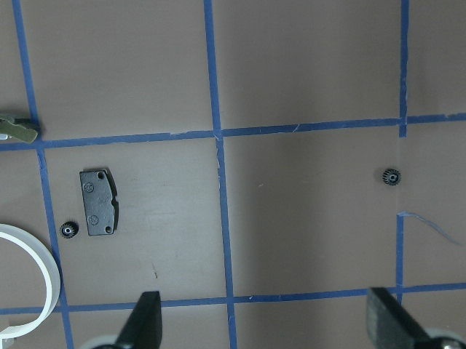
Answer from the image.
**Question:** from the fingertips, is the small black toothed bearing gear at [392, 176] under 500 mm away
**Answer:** yes

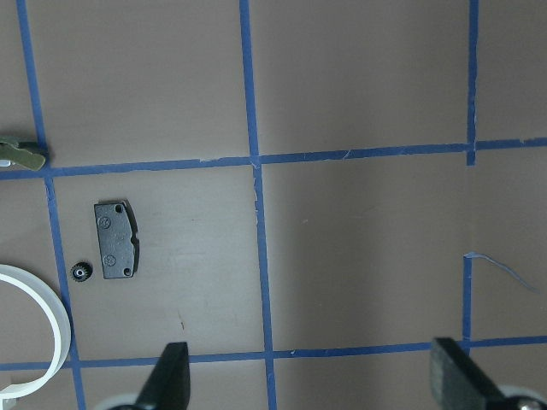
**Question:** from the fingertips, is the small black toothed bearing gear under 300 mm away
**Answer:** no

